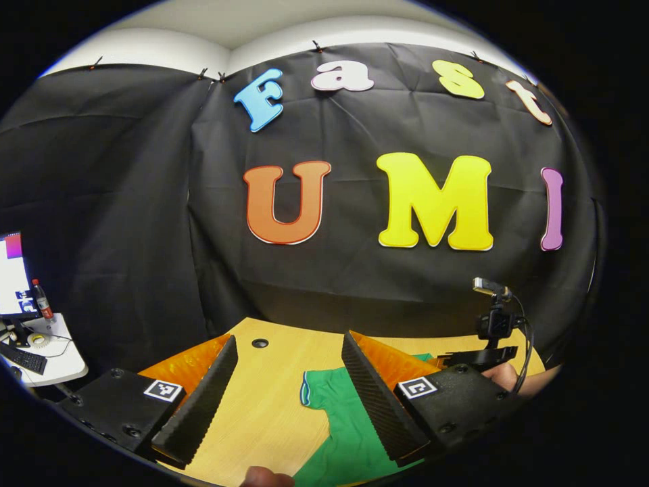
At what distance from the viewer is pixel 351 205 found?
0.596 metres

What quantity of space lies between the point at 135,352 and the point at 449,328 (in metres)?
1.064

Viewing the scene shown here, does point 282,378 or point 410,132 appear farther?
point 410,132

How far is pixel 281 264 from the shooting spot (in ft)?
2.177

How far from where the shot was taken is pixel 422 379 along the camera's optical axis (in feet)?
0.232

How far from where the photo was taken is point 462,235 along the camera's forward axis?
20.22 inches

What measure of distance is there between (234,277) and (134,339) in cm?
46.5

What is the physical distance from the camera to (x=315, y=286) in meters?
0.643

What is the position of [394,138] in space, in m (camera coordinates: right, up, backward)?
(0.212, 0.336, -0.533)

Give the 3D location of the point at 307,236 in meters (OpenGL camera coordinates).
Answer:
(-0.048, 0.024, -0.638)

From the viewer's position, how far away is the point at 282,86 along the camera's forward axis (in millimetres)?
600

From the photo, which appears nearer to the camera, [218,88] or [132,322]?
[132,322]

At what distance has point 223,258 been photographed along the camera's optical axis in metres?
0.705

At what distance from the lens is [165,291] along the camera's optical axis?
0.592m

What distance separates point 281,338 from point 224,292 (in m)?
0.304

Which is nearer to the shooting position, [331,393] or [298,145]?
[331,393]

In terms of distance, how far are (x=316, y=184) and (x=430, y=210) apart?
0.334 metres

